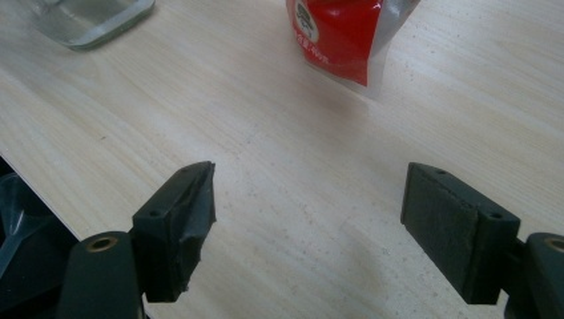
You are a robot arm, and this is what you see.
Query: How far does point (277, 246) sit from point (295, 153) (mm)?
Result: Just about 49 mm.
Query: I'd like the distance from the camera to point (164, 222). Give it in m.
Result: The depth is 0.061 m.
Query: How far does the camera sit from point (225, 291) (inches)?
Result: I'd say 4.7 in.
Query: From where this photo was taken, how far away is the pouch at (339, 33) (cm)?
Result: Roughly 13.3 cm.
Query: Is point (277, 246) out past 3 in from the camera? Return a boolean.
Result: true
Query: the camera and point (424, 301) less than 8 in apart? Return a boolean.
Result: true
